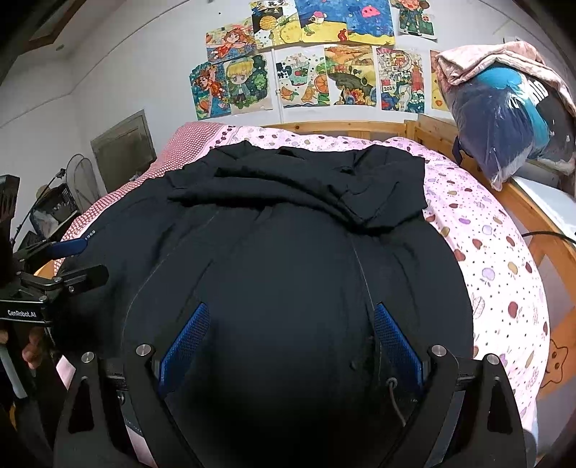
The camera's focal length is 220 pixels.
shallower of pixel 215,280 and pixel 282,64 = pixel 215,280
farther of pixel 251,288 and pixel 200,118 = pixel 200,118
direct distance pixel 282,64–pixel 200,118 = 61.9 centimetres
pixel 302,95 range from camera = 100.4 centimetres
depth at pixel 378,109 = 96.4 centimetres
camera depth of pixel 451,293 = 12.8 centimetres
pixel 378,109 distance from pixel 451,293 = 118.1 centimetres
